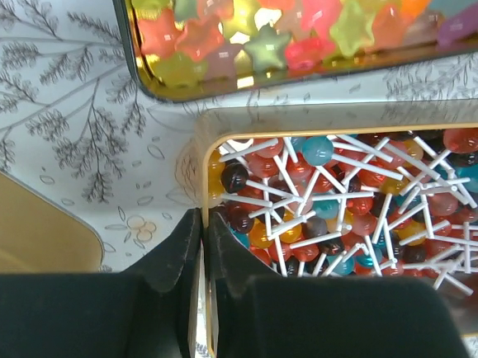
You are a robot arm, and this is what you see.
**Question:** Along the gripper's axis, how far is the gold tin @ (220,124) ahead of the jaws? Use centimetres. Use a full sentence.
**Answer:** In the pointing direction, the distance still to close between the jaws and the gold tin @ (220,124) is 2 cm.

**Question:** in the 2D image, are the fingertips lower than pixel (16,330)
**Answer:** No.

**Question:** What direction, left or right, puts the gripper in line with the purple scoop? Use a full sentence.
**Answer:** To center on the purple scoop, the arm must translate right.

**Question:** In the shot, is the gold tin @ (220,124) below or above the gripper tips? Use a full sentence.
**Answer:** In the shot, the gold tin @ (220,124) is above the gripper tips.

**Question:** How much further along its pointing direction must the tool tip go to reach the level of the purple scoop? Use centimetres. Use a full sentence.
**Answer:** Counting only the direction the gripper points, the purple scoop is ahead of the jaw tips by 6 cm.

